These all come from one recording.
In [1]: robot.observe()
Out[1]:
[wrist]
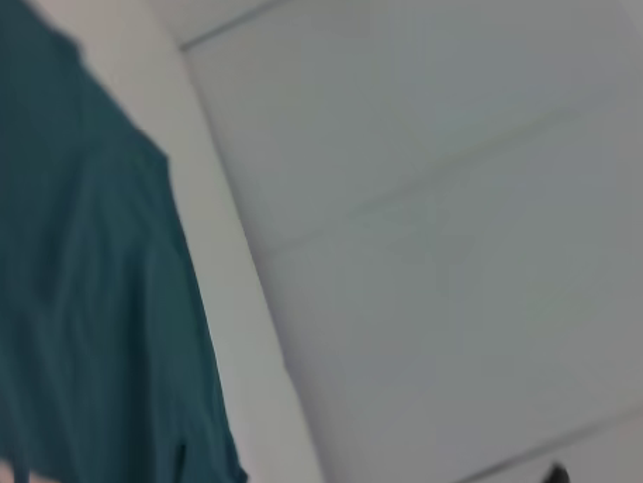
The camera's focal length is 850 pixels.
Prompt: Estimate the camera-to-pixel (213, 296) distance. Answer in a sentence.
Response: From the lens, pixel (213, 296) is about 85.6 cm away.

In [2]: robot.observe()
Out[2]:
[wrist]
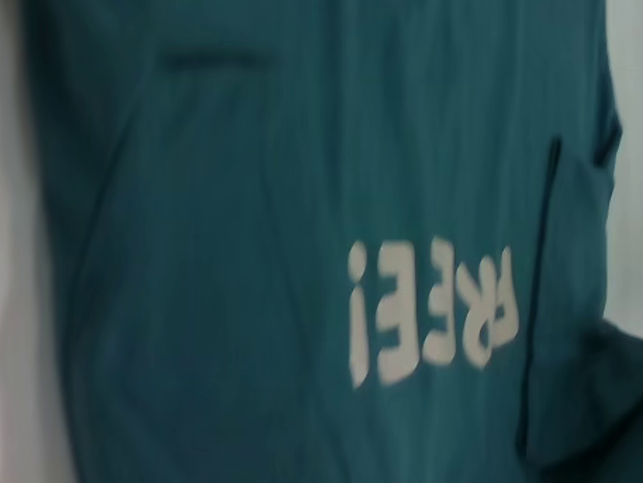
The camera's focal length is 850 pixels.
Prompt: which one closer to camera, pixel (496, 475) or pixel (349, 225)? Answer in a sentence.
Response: The nearer to the camera, of pixel (496, 475) and pixel (349, 225), is pixel (349, 225).

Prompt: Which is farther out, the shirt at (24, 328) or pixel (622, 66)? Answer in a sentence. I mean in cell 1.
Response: Comparing the shirt at (24, 328) with pixel (622, 66), the object at greater depth is pixel (622, 66).

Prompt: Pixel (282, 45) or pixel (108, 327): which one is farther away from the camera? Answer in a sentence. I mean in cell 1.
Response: Of pixel (282, 45) and pixel (108, 327), the one with the larger depth is pixel (282, 45).

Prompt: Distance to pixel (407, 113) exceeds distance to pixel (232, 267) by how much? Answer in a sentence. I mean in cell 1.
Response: Subtracting the depth of pixel (232, 267) from that of pixel (407, 113) gives 21.0 cm.

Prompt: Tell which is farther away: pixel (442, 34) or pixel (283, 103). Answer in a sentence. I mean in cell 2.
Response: Between pixel (442, 34) and pixel (283, 103), the more distant from the lens is pixel (442, 34).

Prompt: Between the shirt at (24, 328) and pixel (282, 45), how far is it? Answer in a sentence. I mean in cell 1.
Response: The distance of pixel (282, 45) from the shirt at (24, 328) is about 96.7 cm.

